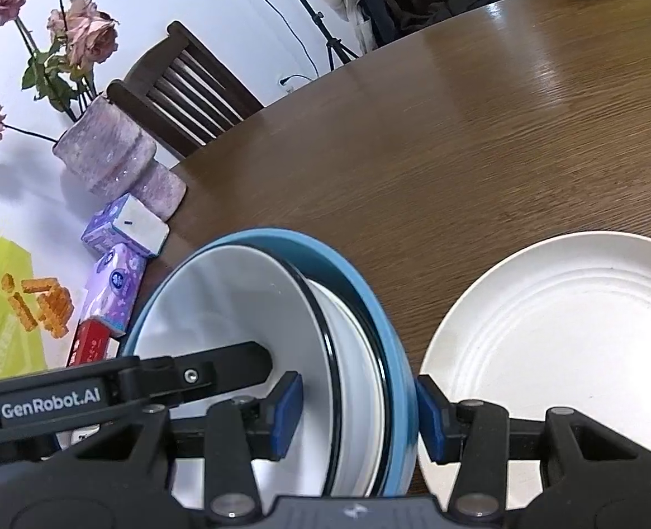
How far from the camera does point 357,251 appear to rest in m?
0.391

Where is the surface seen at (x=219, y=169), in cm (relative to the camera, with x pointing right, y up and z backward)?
(-18.7, 16.7, -69.9)

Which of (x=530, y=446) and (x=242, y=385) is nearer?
(x=530, y=446)

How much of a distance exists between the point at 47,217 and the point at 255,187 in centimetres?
38.7

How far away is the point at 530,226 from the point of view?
0.980 ft

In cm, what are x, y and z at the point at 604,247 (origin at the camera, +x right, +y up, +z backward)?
(17.3, 1.3, -21.7)

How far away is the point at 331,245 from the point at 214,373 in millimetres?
284

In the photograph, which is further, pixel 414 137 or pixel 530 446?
pixel 414 137

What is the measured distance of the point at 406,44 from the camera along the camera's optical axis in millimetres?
606

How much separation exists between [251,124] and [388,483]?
0.724 m

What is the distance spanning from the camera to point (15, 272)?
0.467 metres

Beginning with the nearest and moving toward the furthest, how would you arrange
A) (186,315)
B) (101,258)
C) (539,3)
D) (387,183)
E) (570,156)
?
(186,315)
(570,156)
(387,183)
(539,3)
(101,258)

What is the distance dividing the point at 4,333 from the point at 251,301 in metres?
0.490

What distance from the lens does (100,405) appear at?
4.64 inches

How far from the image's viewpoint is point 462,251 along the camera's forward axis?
0.323 metres

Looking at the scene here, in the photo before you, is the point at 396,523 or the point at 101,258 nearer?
the point at 396,523

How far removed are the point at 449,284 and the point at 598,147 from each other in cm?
18.7

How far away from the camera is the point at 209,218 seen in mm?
604

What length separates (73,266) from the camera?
62.7cm

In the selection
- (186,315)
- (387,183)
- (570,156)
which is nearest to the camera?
(186,315)

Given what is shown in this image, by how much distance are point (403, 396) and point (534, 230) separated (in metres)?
0.235

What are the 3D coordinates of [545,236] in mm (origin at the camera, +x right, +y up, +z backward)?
(167, 23, -285)

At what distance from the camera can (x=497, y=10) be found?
1.749 ft
